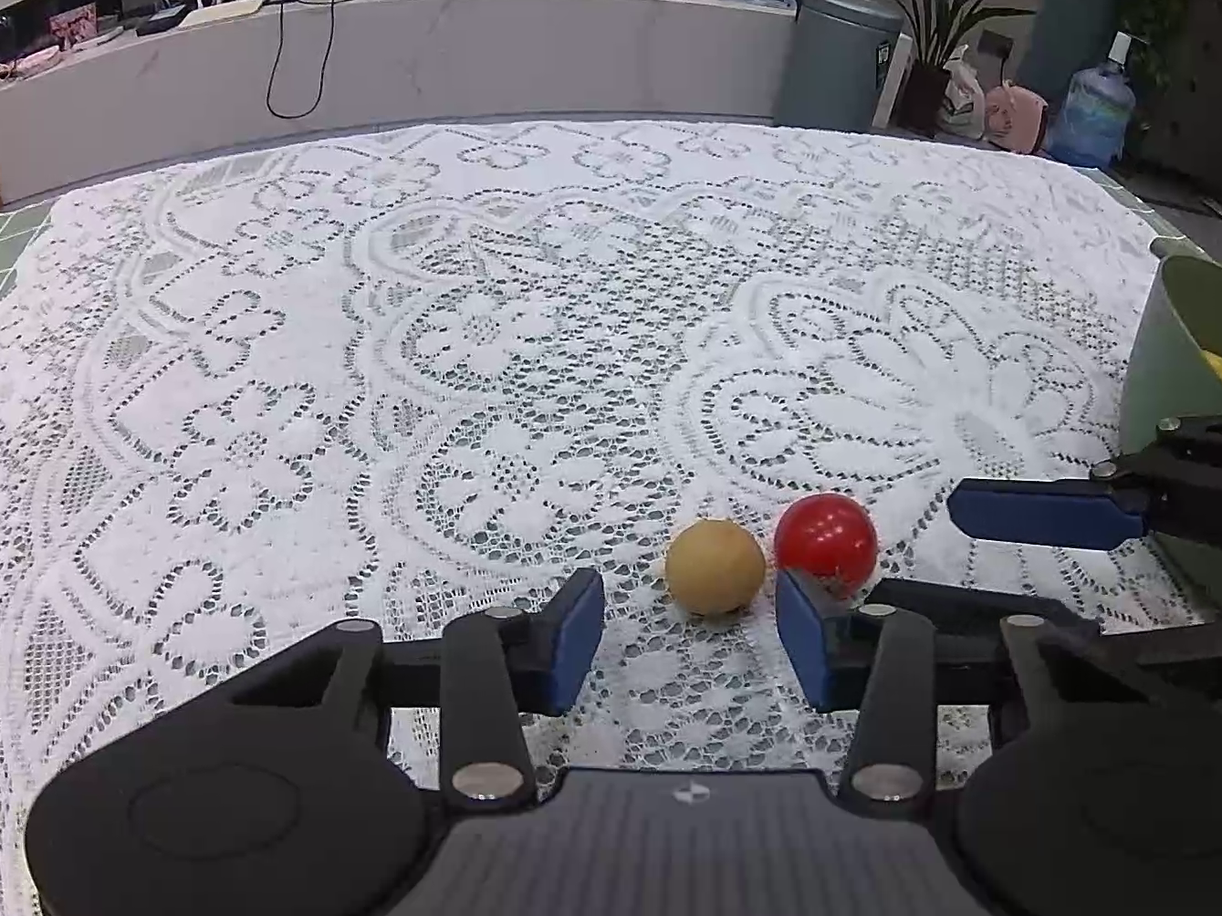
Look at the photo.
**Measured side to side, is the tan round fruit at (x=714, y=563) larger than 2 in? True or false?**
false

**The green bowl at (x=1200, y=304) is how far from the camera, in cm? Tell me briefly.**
The depth of the green bowl at (x=1200, y=304) is 27.0 cm.

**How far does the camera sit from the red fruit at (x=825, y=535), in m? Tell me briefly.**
The depth of the red fruit at (x=825, y=535) is 0.183 m.

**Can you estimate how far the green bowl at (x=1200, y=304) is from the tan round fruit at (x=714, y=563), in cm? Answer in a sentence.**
Between the tan round fruit at (x=714, y=563) and the green bowl at (x=1200, y=304), the distance is 28.6 cm.

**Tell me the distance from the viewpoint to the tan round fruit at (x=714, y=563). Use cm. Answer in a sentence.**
In camera coordinates, the tan round fruit at (x=714, y=563) has a depth of 17.3 cm.

